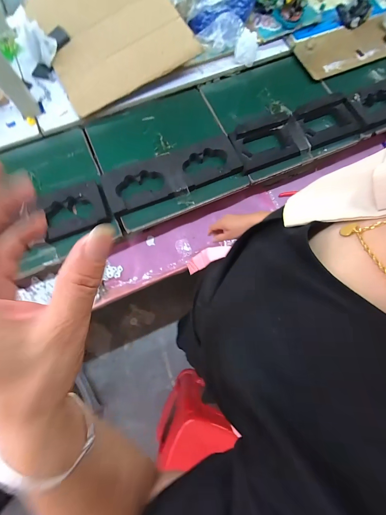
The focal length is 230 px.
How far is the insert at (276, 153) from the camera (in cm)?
68.5
